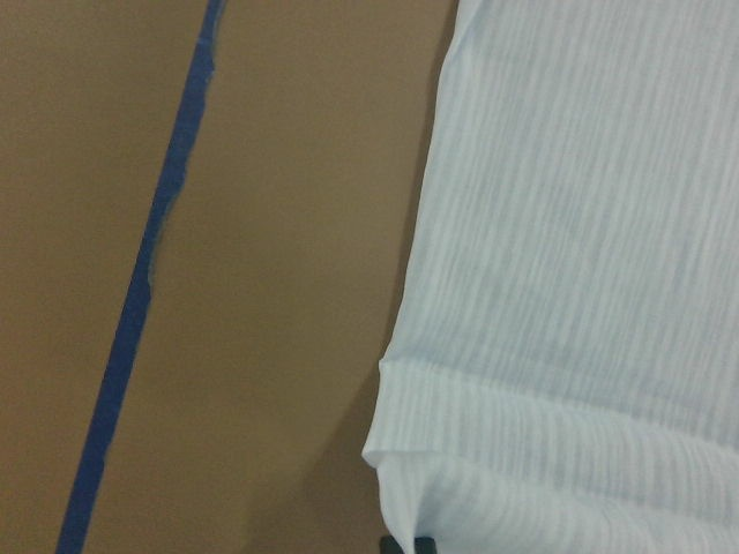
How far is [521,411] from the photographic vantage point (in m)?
0.208

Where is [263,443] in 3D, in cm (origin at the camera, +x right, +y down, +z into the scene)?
(-4.1, 6.3, 20.8)

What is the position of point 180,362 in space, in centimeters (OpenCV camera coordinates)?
(-7.3, 3.2, 20.8)

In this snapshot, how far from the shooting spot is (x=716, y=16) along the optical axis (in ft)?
0.695

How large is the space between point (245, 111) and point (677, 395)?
202 mm

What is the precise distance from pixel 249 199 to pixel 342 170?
38 millimetres

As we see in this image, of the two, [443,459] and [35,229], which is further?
[35,229]

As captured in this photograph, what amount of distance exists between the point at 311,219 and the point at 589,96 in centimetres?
11.9

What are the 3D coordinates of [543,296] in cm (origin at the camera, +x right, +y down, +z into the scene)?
(6.8, 0.6, 21.0)

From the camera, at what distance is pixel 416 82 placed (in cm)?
21.0

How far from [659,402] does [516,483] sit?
69mm

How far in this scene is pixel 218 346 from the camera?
0.208 meters

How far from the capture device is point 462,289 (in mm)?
209

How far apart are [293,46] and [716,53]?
0.167 m

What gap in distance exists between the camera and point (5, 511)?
0.206 metres

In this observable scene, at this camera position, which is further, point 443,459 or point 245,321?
point 245,321

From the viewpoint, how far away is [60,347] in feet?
0.678

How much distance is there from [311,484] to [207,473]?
0.132 ft

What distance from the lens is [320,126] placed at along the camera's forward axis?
0.688 feet

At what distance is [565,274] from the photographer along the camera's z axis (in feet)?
0.689
